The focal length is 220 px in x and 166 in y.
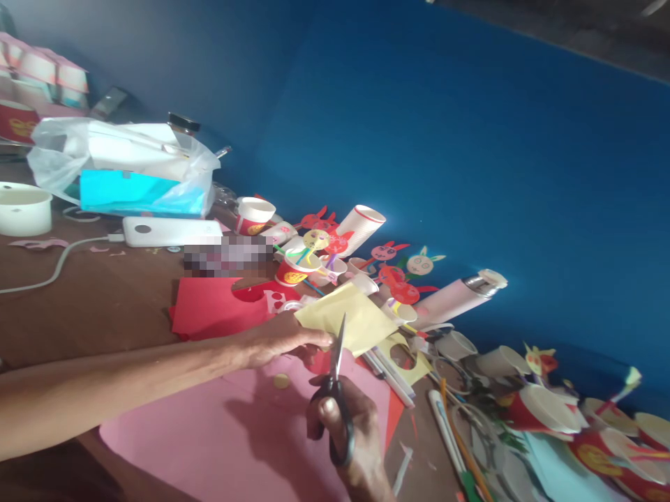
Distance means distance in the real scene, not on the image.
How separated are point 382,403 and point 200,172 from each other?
0.607m

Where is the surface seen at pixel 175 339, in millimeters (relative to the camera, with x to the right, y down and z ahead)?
(-202, 149, 271)

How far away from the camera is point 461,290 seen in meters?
0.411

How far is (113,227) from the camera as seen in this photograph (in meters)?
0.371

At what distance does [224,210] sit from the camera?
1.903ft

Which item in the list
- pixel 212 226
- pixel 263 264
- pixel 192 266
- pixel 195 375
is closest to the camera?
pixel 195 375

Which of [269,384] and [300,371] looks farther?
[300,371]

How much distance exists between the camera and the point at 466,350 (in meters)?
0.456

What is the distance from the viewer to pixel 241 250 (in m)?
0.448

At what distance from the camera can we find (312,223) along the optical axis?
549 mm

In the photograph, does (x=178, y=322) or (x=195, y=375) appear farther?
(x=178, y=322)

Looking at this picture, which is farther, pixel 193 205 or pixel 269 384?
pixel 193 205

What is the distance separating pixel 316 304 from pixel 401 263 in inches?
11.24

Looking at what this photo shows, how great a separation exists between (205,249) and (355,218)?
0.971ft

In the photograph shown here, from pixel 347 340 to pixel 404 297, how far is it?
19.1 centimetres

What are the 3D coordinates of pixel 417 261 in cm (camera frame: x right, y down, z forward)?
(18.0, 3.1, 48.7)

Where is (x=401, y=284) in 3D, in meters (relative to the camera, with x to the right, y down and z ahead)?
(0.121, 0.082, 0.406)

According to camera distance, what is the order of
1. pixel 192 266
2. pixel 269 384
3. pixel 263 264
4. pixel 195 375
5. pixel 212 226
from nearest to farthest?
1. pixel 195 375
2. pixel 269 384
3. pixel 192 266
4. pixel 212 226
5. pixel 263 264

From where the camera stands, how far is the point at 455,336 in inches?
18.52

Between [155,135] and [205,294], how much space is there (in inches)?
15.42

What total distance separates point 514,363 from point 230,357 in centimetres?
56.2

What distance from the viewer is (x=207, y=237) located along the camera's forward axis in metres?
0.399

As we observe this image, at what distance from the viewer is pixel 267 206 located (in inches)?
19.05
